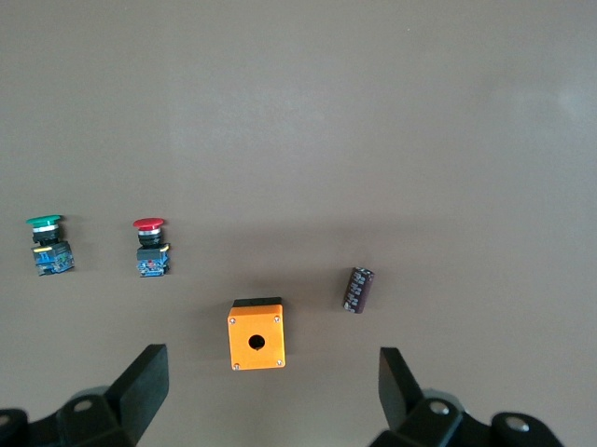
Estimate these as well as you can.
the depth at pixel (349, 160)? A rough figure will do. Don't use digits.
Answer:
Twenty inches
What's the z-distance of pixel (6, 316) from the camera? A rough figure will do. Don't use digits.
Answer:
Twenty-one inches
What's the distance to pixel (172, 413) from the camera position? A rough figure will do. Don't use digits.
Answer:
Twenty-two inches
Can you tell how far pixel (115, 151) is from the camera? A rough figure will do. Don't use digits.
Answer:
Nineteen inches
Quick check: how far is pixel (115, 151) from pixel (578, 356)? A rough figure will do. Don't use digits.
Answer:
Thirty-one inches
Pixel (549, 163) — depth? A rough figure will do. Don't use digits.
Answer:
Twenty-one inches
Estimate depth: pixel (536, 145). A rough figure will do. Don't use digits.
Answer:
Twenty inches
